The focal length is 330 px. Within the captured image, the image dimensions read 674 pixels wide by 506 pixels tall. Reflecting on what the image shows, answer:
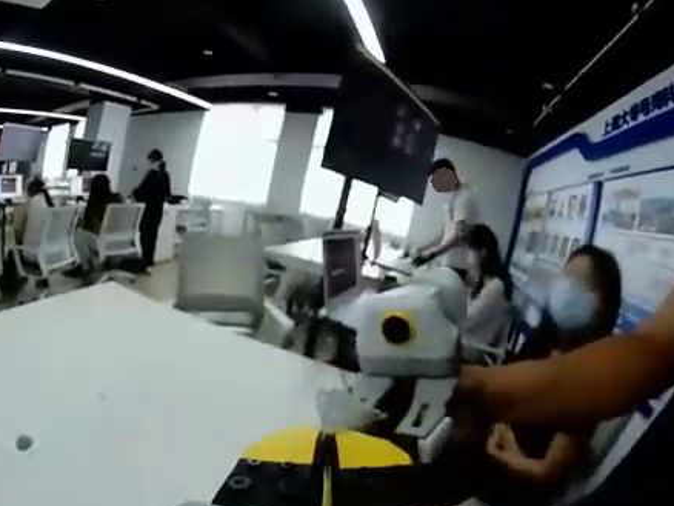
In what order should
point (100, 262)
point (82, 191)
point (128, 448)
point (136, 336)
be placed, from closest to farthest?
1. point (128, 448)
2. point (136, 336)
3. point (100, 262)
4. point (82, 191)

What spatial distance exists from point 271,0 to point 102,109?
421.1 cm

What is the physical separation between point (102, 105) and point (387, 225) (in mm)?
5422

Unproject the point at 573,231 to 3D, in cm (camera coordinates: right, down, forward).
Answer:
(191.0, -21.3, 213.1)

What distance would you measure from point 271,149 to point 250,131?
0.517 meters

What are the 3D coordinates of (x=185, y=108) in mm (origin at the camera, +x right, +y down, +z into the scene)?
(-2655, -2624, 4942)

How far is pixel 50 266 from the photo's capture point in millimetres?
1777

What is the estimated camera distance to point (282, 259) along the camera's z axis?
2222 millimetres

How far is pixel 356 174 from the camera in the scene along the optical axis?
84.2cm

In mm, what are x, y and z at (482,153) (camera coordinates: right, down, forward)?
(2010, -1411, 4059)

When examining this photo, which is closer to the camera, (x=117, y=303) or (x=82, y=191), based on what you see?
(x=117, y=303)

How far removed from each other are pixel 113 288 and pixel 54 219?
1.544m

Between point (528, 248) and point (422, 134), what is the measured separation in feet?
9.012

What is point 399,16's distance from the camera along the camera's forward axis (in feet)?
7.172

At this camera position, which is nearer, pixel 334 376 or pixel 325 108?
pixel 334 376

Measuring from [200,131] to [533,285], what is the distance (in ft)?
17.406

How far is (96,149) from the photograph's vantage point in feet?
8.447

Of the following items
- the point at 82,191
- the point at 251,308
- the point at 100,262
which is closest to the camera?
the point at 251,308

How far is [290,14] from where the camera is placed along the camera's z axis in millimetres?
2432

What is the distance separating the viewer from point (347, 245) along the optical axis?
3.481 ft

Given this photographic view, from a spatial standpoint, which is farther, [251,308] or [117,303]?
[251,308]

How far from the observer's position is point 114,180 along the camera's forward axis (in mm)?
5036

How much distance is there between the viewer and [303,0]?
218.4 cm
